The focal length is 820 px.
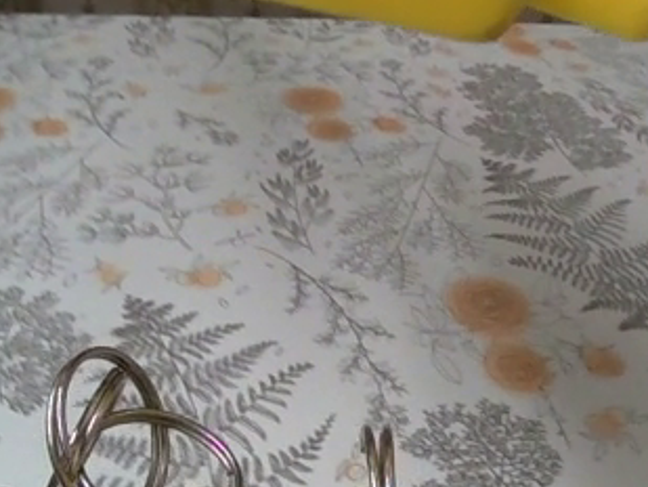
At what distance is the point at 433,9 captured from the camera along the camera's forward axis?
0.308 ft

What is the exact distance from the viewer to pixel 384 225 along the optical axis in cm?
42.6

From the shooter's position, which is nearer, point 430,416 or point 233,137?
point 430,416

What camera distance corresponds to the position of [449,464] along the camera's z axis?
0.30 m

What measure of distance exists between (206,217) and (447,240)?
124 millimetres

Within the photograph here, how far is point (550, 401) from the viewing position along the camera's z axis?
332mm

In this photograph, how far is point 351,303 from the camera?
1.227 feet

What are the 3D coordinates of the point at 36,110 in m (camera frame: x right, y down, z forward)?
(-0.171, -0.080, 0.499)

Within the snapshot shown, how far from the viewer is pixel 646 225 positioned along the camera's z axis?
444 millimetres

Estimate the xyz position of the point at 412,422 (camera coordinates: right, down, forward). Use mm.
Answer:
(34, 69, 318)

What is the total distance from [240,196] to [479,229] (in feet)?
0.42

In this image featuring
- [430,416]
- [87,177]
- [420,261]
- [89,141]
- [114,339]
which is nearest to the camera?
[430,416]

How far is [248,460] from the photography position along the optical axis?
0.985 ft

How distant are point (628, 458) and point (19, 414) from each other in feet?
0.75

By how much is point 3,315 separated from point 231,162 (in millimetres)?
160

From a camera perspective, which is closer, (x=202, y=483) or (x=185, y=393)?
(x=202, y=483)

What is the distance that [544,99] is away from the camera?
22.20 inches

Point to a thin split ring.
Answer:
[380,471]
